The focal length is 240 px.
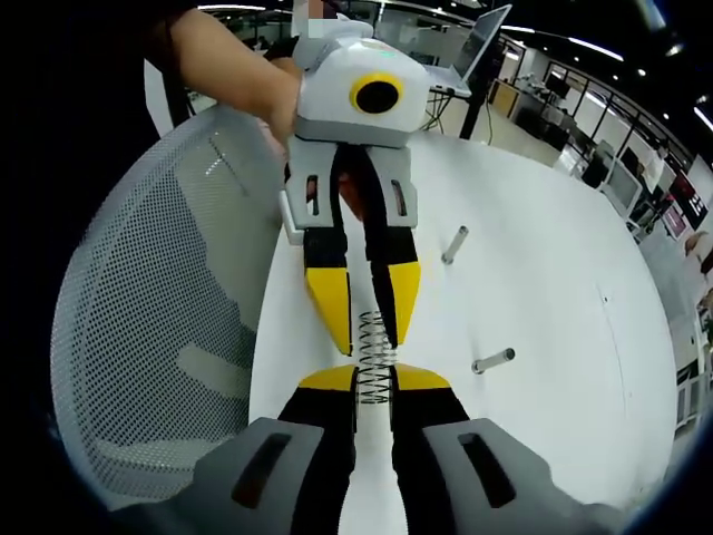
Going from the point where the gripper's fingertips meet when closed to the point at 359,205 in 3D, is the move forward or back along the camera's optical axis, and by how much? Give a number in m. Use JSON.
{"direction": "forward", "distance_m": 0.044}

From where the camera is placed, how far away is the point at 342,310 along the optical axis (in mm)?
121

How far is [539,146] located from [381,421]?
4922 mm

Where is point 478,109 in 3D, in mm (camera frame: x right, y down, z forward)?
(335, -458, 536)

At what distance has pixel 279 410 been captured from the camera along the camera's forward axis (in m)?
0.17

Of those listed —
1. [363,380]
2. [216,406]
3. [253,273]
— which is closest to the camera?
[363,380]

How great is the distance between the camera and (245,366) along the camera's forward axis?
0.22 meters

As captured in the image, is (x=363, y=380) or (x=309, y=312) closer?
(x=363, y=380)

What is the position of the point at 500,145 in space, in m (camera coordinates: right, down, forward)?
(1.867, -1.635, 2.592)

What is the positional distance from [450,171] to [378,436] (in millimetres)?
454

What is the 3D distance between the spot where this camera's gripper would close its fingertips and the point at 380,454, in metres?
0.11

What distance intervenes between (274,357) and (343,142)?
0.635 feet

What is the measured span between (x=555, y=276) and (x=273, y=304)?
41.7 centimetres

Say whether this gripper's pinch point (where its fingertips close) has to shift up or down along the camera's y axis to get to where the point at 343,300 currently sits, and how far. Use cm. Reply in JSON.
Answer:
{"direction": "up", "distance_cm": 4.2}

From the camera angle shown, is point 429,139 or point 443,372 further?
point 429,139

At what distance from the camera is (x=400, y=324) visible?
126mm

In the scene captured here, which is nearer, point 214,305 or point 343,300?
point 343,300

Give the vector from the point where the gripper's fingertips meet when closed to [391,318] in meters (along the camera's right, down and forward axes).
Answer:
(0.010, -0.032, 0.002)

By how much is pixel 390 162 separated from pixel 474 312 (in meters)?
0.20

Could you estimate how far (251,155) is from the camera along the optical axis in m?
0.27

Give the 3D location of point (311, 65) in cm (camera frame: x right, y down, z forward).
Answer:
(-3.0, -10.9, 9.3)

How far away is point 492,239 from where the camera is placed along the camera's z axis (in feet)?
1.07

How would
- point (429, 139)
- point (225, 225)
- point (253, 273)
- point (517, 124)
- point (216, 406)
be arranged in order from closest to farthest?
point (216, 406), point (225, 225), point (253, 273), point (429, 139), point (517, 124)

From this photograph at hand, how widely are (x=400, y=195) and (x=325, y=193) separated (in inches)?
1.87

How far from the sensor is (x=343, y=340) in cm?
11.9

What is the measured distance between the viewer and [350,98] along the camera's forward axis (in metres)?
0.10

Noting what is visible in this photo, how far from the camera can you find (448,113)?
277.3 centimetres
